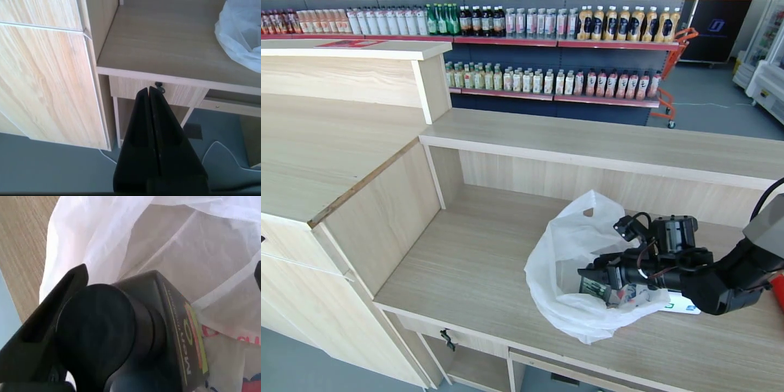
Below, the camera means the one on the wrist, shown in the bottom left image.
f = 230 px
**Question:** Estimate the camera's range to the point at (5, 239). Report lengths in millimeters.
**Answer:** 306 millimeters

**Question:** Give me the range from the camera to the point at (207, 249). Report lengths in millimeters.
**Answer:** 200 millimeters

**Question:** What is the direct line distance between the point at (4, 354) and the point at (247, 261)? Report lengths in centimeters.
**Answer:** 18.3 centimeters

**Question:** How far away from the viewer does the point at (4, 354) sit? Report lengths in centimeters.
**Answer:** 7.7 centimeters

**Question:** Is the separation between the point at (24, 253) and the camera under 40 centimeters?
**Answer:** Yes

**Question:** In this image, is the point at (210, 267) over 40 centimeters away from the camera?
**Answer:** No

